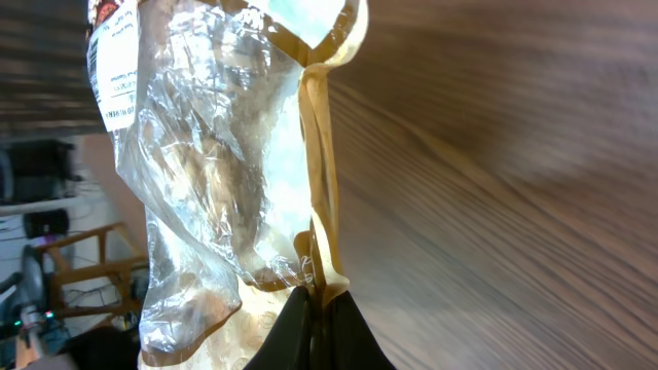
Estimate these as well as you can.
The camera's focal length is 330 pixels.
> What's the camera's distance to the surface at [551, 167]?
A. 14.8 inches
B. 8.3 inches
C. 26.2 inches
B. 8.3 inches
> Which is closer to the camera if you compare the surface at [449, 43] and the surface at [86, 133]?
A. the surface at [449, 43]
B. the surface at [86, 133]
A. the surface at [449, 43]
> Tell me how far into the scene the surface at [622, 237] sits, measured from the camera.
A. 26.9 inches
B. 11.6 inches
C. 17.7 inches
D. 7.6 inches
D. 7.6 inches
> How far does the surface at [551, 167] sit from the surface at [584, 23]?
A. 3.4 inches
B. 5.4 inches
A. 3.4 inches
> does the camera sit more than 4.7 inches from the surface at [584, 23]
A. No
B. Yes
B. Yes
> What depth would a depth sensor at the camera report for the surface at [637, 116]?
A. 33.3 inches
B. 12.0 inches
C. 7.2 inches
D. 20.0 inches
C. 7.2 inches
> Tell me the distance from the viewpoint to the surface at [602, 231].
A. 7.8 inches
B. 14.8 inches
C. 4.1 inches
A. 7.8 inches
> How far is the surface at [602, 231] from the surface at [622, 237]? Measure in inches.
0.4 inches
